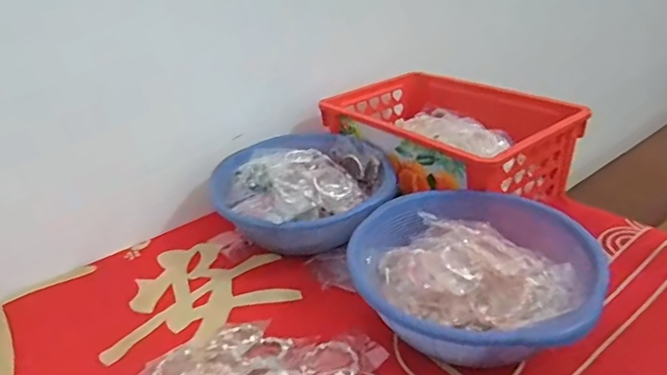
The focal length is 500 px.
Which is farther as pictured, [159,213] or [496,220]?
[159,213]

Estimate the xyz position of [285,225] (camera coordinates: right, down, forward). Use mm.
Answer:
(-62, 48, 649)

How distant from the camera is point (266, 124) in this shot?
0.853 m

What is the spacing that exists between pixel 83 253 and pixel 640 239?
0.827 meters

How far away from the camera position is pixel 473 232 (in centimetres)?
60.5

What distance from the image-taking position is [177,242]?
768 millimetres

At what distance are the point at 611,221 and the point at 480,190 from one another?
22.8cm

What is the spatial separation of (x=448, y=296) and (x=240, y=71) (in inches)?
20.25

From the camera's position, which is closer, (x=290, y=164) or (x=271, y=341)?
(x=271, y=341)

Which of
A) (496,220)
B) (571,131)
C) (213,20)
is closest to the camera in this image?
(496,220)

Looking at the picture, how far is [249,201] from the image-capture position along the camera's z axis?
0.705m

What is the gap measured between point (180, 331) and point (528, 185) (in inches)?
20.16

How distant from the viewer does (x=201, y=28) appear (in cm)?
81.0

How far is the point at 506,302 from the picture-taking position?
1.725ft

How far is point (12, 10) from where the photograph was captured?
29.37 inches

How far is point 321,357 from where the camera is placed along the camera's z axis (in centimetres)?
54.9

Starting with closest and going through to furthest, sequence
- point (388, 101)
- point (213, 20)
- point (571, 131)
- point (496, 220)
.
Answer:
point (496, 220)
point (571, 131)
point (213, 20)
point (388, 101)

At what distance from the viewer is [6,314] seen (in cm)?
65.5

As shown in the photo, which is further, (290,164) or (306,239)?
(290,164)

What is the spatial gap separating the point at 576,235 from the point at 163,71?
660 mm

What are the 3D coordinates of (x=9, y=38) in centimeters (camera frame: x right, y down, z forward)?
(-48.3, -22.2, 75.0)

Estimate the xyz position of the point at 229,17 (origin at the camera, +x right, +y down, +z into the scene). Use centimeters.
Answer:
(-16.5, -26.9, 79.8)

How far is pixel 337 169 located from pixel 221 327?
0.272 metres
